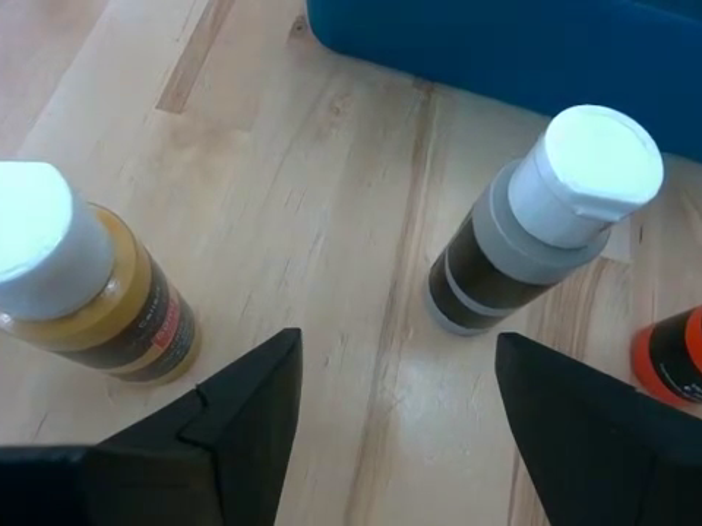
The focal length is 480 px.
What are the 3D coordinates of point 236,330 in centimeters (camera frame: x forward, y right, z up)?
(17.9, -4.3, -2.6)

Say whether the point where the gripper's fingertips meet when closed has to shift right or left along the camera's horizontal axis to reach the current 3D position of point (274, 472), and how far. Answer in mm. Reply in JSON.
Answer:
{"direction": "left", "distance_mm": 25}

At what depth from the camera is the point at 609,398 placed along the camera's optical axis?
71 mm

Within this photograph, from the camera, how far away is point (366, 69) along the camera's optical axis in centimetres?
23.1

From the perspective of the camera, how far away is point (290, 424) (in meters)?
0.10

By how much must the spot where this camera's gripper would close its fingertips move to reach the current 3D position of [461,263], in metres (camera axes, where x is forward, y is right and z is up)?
(0.038, 0.023, 0.020)

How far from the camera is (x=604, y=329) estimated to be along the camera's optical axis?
19.3 centimetres

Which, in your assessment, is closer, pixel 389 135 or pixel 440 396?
pixel 440 396

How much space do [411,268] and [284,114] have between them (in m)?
0.09

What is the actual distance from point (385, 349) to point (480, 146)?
10.7cm

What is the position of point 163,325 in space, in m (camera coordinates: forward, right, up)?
(0.132, -0.052, -0.017)

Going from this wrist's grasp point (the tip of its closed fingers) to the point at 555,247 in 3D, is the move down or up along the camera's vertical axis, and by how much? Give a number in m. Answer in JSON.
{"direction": "up", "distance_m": 0.024}

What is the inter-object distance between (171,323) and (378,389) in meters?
0.08

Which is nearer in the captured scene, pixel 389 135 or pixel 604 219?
pixel 604 219

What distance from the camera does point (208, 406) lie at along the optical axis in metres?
0.07

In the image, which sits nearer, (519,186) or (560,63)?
(519,186)

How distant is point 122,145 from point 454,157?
0.15 metres

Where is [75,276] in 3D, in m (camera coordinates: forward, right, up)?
(0.091, -0.053, -0.003)

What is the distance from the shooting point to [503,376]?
10.1 cm

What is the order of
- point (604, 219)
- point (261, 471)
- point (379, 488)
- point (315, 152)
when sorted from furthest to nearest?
1. point (315, 152)
2. point (379, 488)
3. point (604, 219)
4. point (261, 471)

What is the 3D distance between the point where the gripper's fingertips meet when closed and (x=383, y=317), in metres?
0.08

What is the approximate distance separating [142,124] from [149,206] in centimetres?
4.2

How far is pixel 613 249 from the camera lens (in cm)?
20.7

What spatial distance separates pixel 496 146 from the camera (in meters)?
0.22

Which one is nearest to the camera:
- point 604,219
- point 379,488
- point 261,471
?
point 261,471

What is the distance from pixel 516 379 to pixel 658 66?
0.16m

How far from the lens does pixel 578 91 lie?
210 mm
